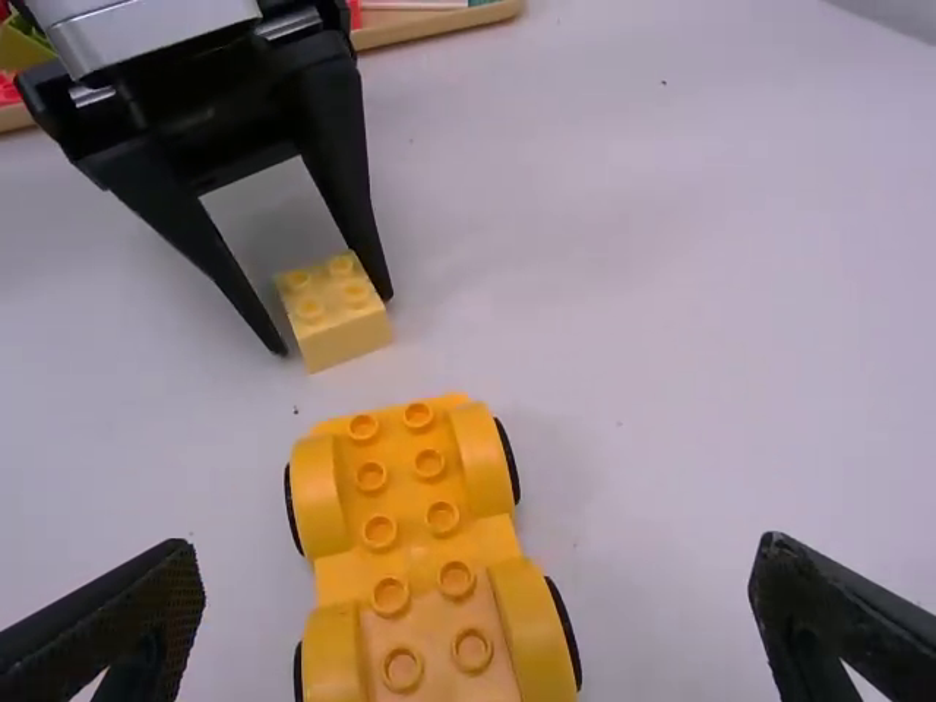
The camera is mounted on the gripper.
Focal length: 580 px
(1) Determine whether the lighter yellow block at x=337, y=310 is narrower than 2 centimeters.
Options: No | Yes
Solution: No
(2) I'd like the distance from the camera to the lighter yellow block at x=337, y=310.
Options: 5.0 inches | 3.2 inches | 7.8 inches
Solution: 7.8 inches
